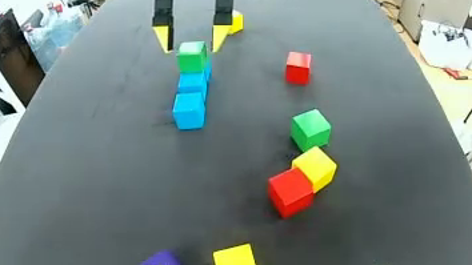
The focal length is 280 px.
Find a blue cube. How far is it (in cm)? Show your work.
Pixel: (188, 111)
Edge pixels: (189, 93), (189, 128)
Size in pixels = 128 - 93 = 35 px
Real size ≈ 4.0 cm
Depth = focal length * real size / size in pixels = 280 * 4.0 / 35 = 32.0 cm
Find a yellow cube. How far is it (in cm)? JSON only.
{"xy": [235, 263], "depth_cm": 21.1}
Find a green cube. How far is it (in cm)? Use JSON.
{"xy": [310, 127], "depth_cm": 28.2}
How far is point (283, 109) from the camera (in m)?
0.335
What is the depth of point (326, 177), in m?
0.259
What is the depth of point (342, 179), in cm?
28.4
